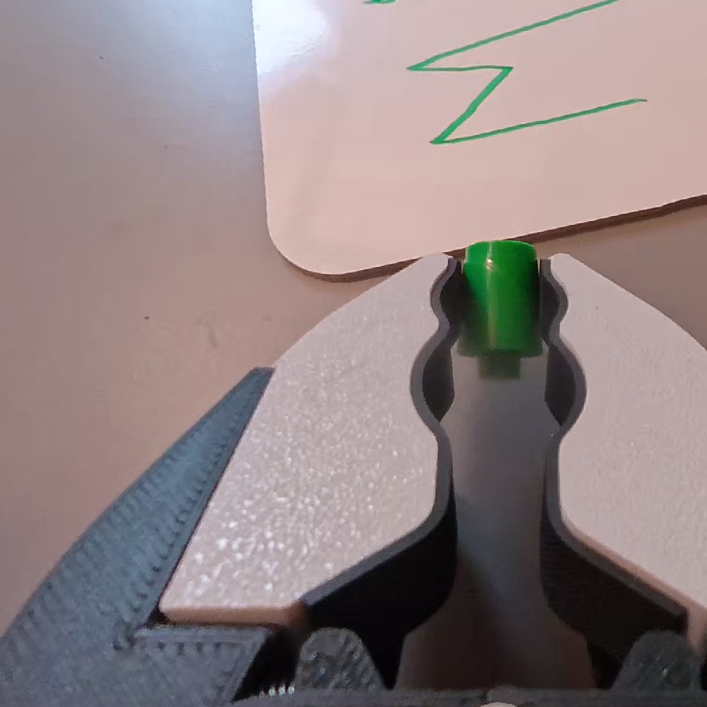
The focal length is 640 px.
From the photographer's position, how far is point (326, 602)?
68 mm

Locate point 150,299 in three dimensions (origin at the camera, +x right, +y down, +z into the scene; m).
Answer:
(-0.052, -0.016, 0.191)

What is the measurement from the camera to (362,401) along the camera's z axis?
0.301 feet

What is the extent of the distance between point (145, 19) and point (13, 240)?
9.0cm

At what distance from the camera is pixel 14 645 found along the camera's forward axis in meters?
0.071

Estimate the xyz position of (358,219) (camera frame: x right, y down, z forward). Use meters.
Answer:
(0.003, -0.038, 0.183)

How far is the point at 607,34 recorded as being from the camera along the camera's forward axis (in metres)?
0.186

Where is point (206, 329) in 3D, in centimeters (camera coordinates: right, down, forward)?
(-3.6, -0.7, 18.3)

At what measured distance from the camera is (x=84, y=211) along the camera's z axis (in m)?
0.208

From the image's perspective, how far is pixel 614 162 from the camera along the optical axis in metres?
0.168

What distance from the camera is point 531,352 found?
0.125 metres

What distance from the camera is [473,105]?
188 mm

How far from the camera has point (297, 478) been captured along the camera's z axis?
0.082 meters
